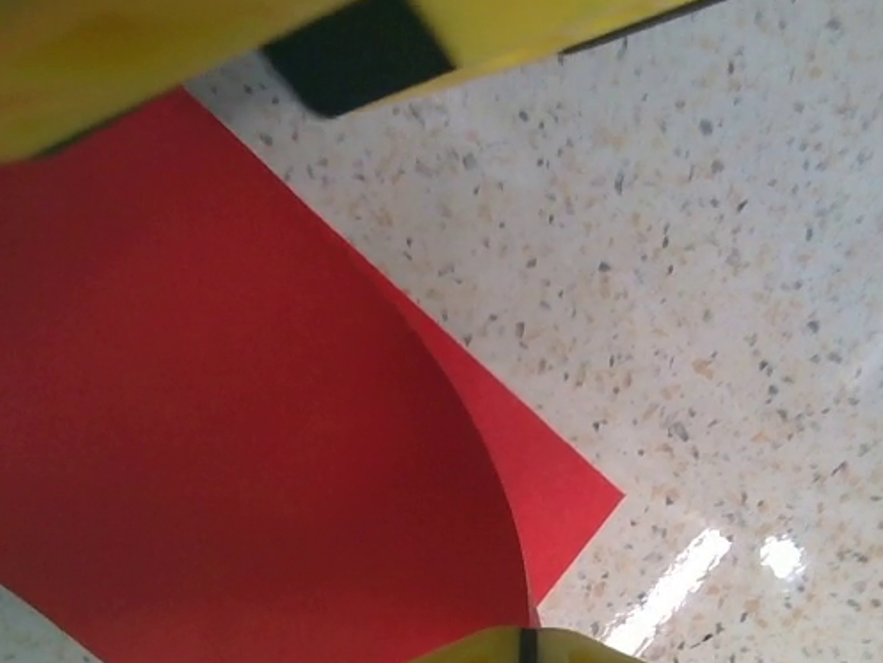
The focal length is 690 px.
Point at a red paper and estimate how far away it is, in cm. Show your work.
Position in the image: (222, 466)
Edges: (41, 610), (363, 261)
Size in the image = sqrt((363 - 41)^2 + (610 - 261)^2) = 475 px
Physical size ≈ 9.5 cm
Depth = focal length * physical size / size in the image = 690 * 9.5 / 475 = 13.8 cm
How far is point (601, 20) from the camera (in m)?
0.077
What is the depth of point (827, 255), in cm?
18.1
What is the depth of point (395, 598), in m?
0.146
